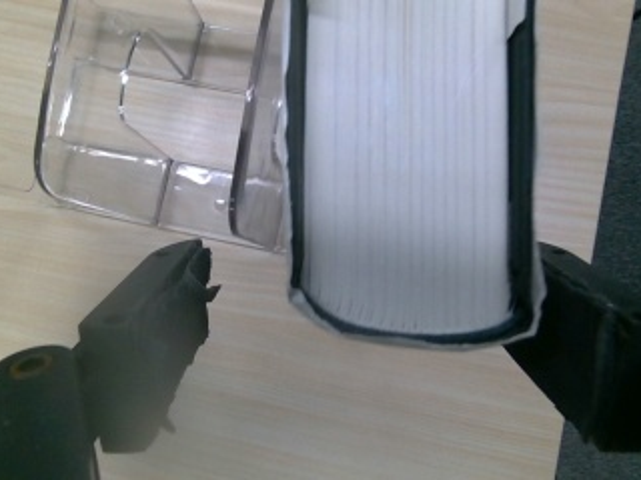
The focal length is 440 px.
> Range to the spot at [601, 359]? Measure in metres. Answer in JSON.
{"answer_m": 0.070}
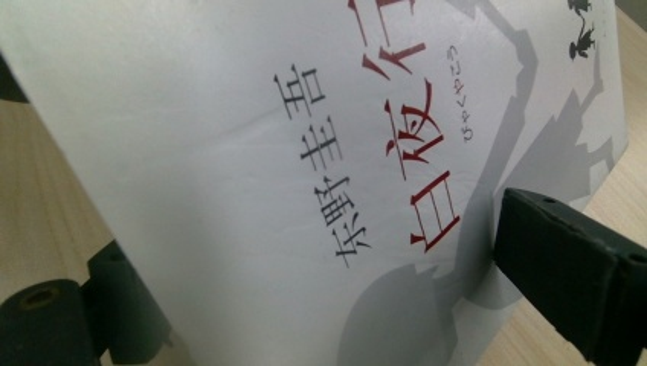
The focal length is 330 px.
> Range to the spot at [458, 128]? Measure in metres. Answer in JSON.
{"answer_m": 0.075}
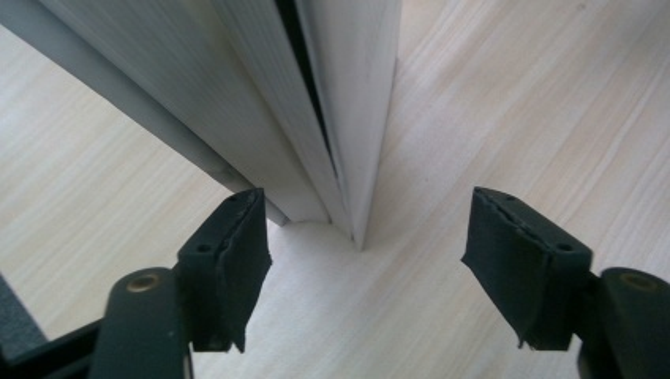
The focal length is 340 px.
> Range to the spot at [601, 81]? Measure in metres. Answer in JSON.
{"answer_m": 0.224}
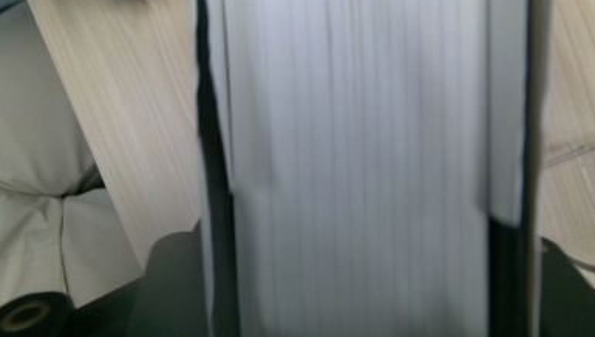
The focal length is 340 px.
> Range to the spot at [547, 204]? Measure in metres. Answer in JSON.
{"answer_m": 0.242}
